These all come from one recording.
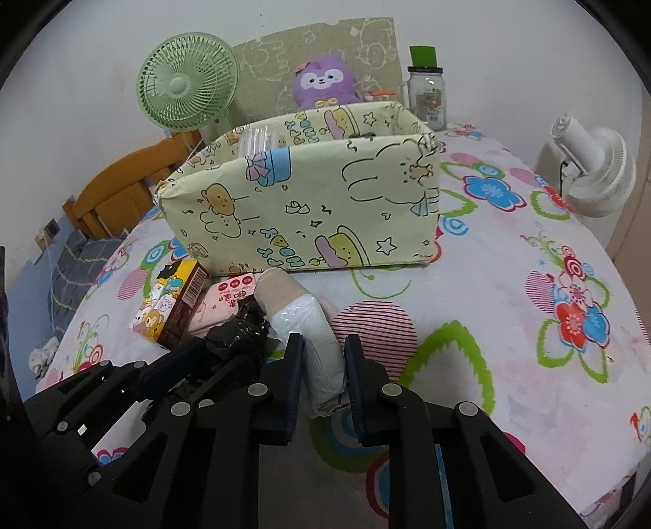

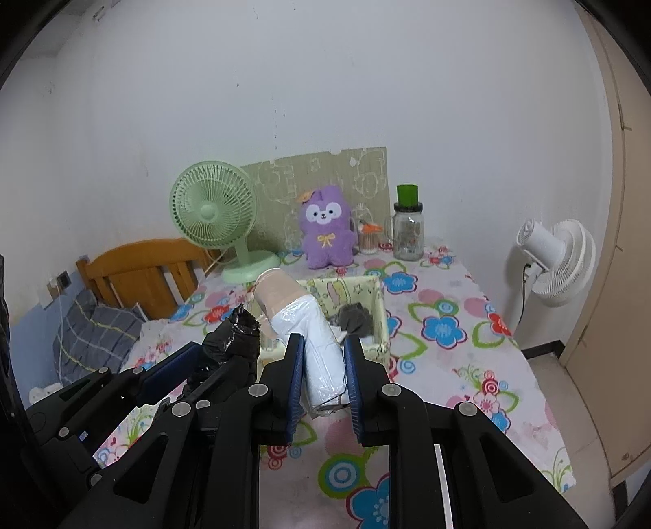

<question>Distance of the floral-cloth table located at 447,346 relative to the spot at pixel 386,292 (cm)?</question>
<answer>18.5</answer>
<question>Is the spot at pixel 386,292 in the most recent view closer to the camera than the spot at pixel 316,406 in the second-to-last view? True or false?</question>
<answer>False</answer>
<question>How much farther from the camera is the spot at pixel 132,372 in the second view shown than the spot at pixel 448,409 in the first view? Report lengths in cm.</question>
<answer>2.8</answer>
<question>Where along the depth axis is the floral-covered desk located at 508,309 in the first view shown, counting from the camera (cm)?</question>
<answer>13.6</answer>
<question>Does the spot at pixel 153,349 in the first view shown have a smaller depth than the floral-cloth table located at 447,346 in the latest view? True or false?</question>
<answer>True</answer>
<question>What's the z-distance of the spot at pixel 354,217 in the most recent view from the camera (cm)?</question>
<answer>71.1</answer>
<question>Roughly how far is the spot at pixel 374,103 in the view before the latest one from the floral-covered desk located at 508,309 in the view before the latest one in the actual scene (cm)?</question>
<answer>22.8</answer>
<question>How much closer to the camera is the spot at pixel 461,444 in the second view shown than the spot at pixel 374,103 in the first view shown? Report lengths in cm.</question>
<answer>15.8</answer>
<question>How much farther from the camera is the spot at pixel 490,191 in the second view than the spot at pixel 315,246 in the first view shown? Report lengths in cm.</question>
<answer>44.8</answer>
